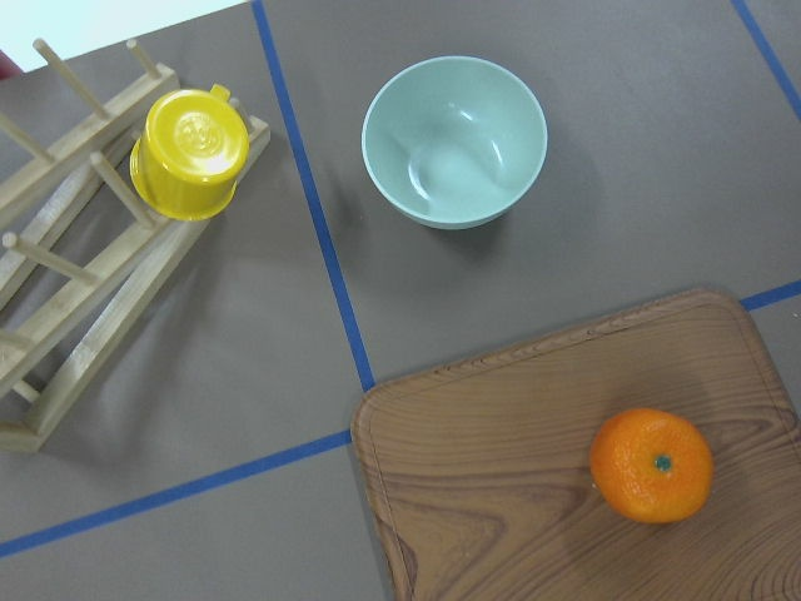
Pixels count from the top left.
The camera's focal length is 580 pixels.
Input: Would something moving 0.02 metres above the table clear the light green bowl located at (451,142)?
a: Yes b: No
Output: b
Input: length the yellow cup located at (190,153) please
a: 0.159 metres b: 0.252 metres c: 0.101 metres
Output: c
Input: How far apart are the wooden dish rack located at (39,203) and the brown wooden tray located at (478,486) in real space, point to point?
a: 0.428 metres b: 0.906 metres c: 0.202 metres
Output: a
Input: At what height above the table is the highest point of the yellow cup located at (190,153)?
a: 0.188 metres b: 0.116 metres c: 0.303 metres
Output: b
